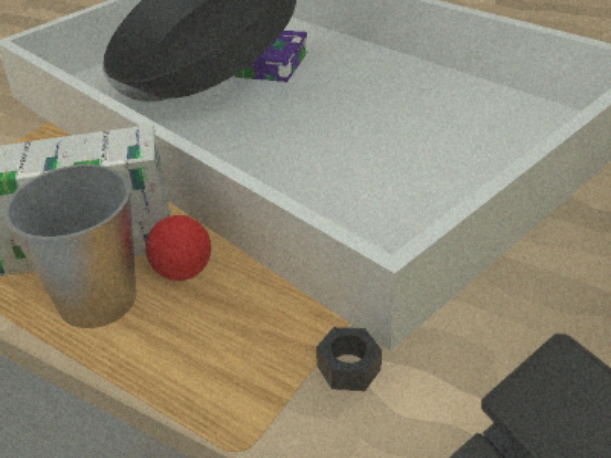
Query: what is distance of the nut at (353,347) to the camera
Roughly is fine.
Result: About 50 cm.
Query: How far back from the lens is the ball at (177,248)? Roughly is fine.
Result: About 53 cm.
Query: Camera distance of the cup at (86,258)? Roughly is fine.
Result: About 47 cm.
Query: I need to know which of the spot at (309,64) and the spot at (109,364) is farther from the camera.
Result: The spot at (309,64).
